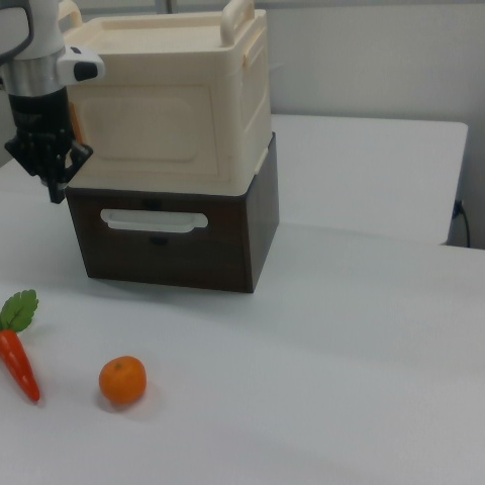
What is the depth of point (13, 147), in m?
0.862
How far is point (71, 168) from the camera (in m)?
0.849
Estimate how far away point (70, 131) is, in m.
0.830
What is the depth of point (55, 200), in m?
0.899
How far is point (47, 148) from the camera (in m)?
0.831
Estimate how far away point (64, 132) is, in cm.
82.0
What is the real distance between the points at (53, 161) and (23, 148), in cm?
5.5
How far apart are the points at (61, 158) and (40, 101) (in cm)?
9.3
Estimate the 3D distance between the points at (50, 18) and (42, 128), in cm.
14.0
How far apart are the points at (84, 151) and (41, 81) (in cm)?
11.7
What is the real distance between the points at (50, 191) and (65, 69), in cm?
19.5
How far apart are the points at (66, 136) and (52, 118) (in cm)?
3.6
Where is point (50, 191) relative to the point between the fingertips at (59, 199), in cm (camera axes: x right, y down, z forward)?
-0.9, -1.0, -2.0
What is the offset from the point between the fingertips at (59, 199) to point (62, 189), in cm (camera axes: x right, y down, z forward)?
0.9, -1.3, -2.4
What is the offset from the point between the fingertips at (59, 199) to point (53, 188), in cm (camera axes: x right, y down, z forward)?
-0.4, -1.4, -2.5
